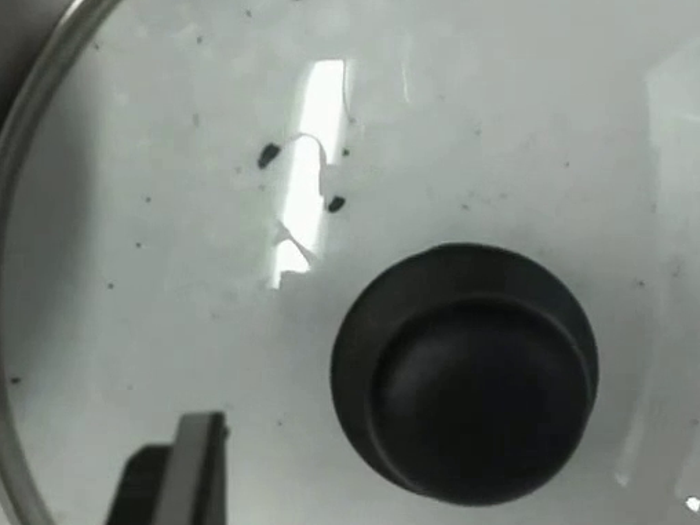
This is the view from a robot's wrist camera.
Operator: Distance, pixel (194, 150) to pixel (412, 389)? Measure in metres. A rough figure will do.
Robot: 0.09 metres
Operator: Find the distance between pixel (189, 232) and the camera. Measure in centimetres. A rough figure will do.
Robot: 26 centimetres
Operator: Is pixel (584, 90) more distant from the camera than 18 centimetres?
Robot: yes
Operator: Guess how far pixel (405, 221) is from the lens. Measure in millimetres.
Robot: 262 millimetres
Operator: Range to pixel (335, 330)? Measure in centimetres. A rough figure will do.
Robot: 27 centimetres
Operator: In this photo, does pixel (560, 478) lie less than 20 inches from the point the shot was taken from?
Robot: yes
